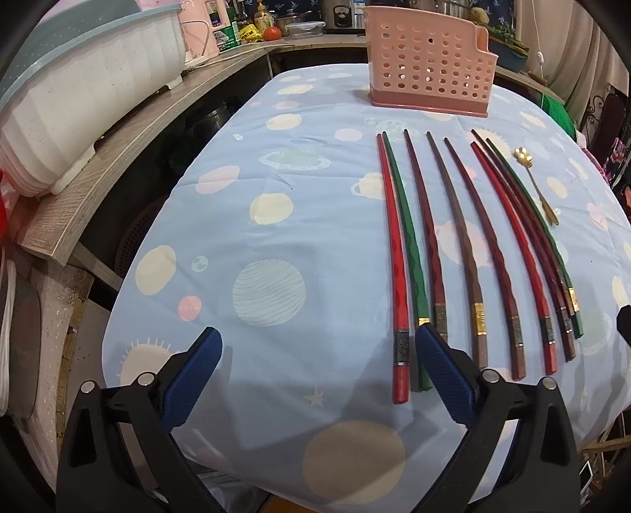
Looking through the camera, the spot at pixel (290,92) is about 33.6 cm away.
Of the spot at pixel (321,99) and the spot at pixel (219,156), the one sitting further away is the spot at pixel (321,99).
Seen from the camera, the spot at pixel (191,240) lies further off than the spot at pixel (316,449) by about 8.5 cm.
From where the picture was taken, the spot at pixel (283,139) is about 24.2 cm away.
